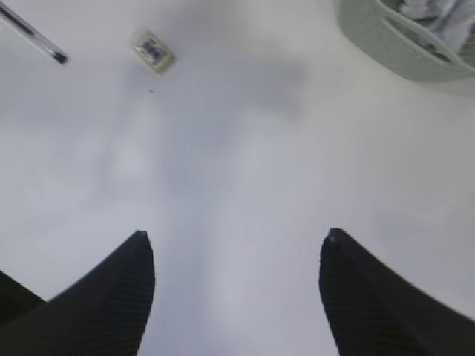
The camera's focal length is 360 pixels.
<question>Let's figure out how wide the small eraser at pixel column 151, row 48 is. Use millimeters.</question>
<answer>roughly 23 millimeters</answer>
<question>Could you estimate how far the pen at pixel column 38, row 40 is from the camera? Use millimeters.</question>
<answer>Maybe 341 millimeters.</answer>
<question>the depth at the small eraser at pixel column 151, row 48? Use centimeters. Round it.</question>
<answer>It's 34 centimeters away.</answer>
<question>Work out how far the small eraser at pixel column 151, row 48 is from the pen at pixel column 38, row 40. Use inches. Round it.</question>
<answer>Straight line: 4 inches.</answer>
